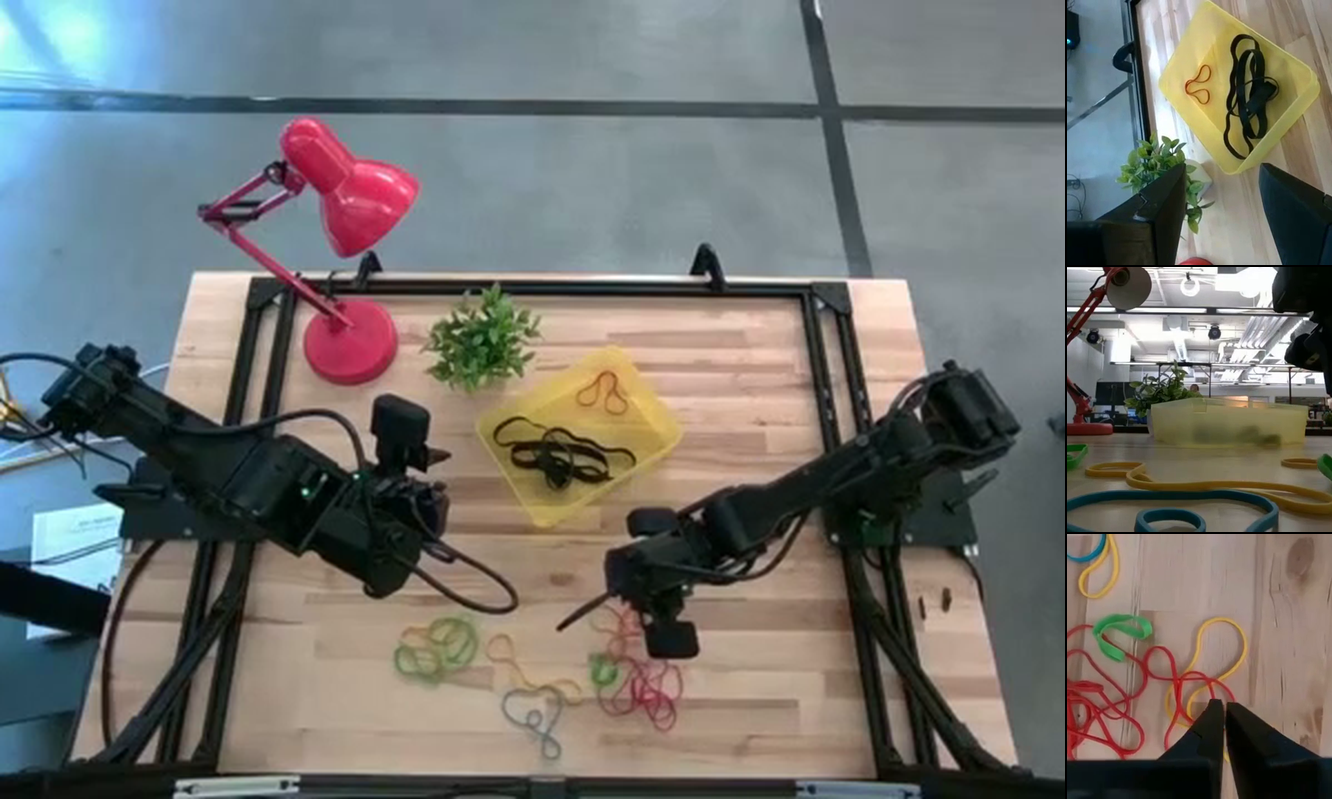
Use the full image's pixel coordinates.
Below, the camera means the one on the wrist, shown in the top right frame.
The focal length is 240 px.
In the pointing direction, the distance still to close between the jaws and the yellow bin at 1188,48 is 39.7 centimeters.
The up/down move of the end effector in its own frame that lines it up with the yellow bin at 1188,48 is 5.5 centimeters up.
